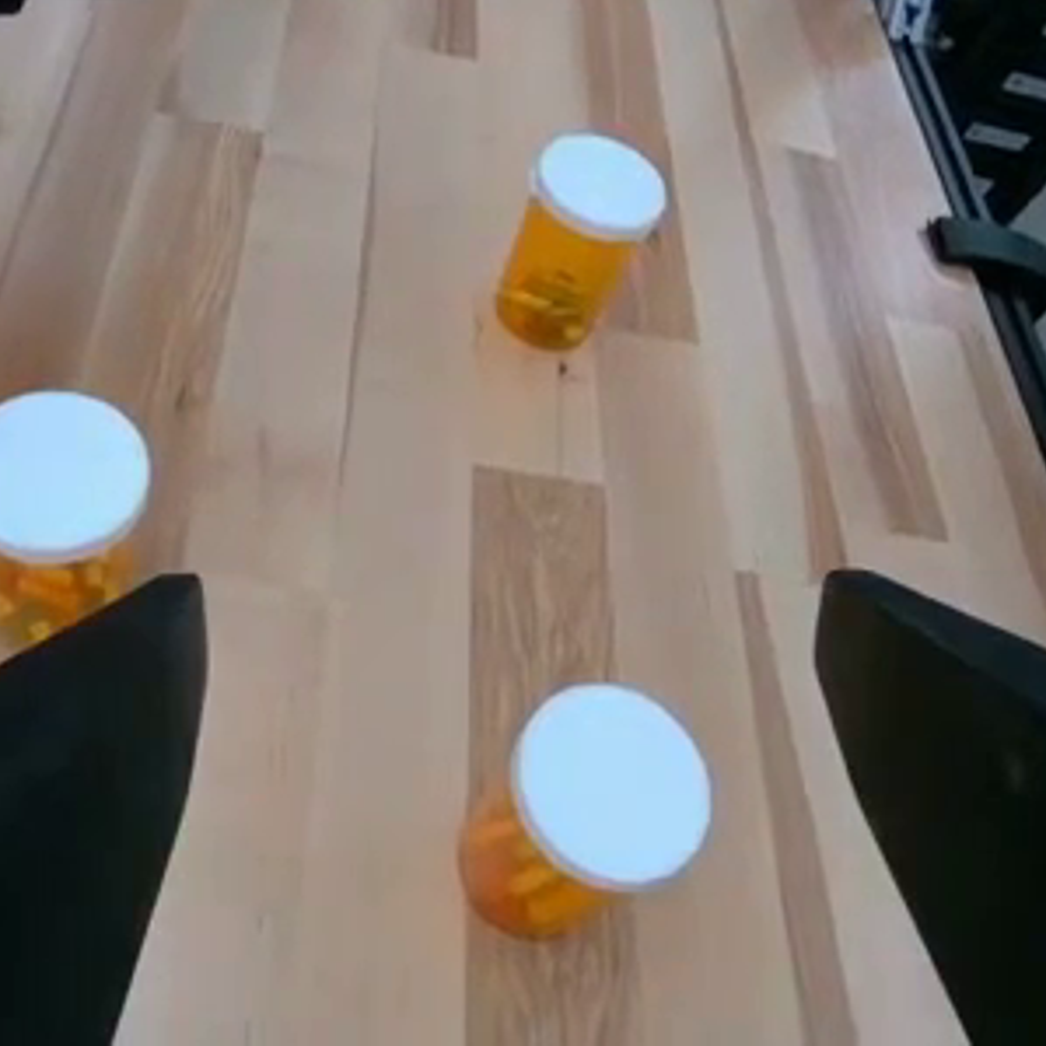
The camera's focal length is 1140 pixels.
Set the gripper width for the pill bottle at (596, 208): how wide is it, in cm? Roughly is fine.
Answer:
about 4 cm
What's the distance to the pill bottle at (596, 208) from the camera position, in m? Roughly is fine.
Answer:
about 0.37 m
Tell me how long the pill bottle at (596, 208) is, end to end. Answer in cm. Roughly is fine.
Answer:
about 8 cm
